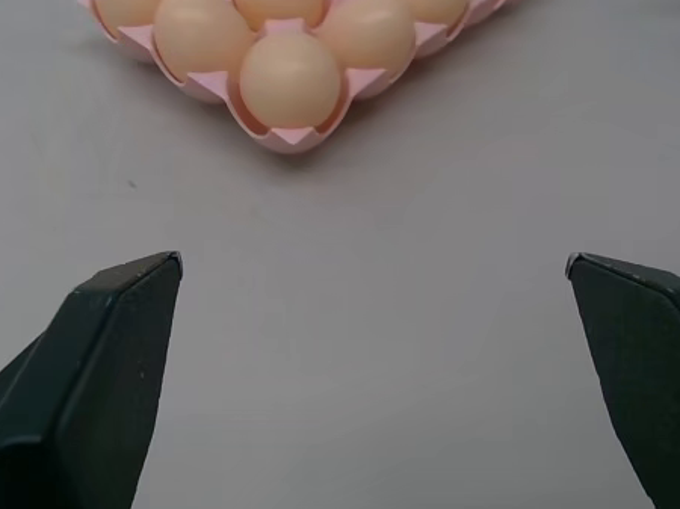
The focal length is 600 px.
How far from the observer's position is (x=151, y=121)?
0.832ft

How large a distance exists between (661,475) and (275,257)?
154 mm

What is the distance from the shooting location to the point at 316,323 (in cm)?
19.9

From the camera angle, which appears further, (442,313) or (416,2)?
(416,2)

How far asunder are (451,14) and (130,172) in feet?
0.513

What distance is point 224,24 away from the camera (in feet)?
0.770

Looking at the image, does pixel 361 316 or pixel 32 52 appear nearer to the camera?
pixel 361 316

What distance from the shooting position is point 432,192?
244 mm

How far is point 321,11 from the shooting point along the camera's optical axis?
0.876 feet

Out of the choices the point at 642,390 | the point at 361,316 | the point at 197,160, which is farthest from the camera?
the point at 197,160

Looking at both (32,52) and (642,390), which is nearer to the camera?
(642,390)

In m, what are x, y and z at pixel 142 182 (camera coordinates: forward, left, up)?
(0.232, 0.078, 0.029)

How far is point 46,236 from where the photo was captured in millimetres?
210

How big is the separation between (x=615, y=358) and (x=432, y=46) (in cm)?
21.3

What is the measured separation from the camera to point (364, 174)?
0.812ft

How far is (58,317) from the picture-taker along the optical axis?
7.0cm

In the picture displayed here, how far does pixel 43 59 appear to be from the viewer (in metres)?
0.271

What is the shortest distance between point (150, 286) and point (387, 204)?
16.2 cm

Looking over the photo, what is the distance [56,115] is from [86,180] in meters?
0.044

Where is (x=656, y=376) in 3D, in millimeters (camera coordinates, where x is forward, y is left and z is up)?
(80, -42, -16)

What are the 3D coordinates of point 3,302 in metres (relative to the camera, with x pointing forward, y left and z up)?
(0.192, 0.111, -0.016)

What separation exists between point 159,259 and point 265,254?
0.405 ft

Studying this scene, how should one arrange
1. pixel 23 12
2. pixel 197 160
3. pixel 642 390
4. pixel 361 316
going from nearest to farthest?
pixel 642 390 < pixel 361 316 < pixel 197 160 < pixel 23 12
